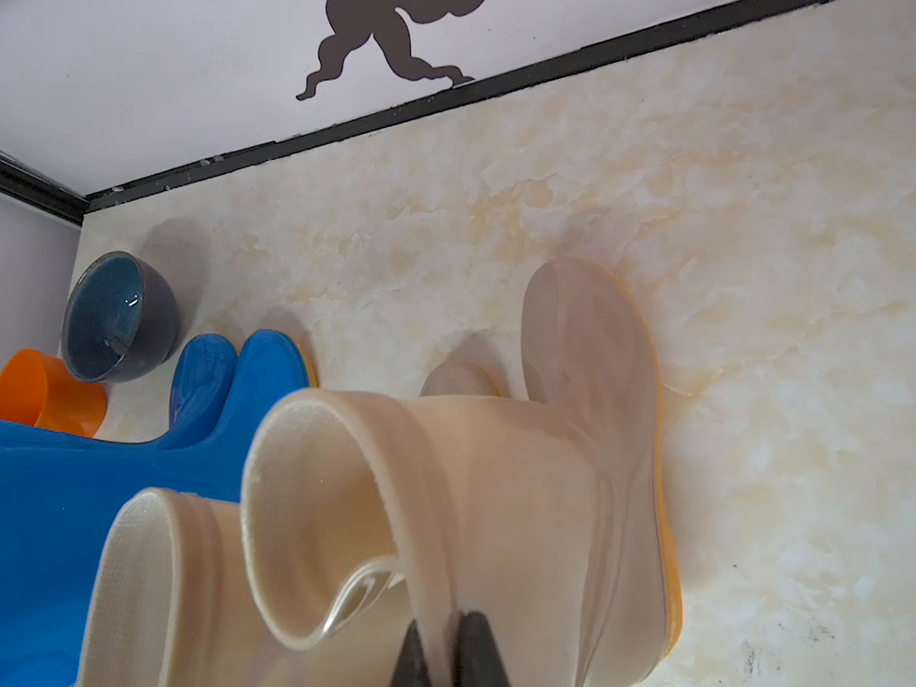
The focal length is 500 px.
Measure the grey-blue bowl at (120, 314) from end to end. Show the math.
Real size ~ 13.8 cm
Edges: (120, 252), (120, 381)
Size in pixels = 381 - 252 = 129 px
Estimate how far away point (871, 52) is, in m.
0.349
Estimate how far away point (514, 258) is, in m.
0.432
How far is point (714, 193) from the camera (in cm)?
37.4
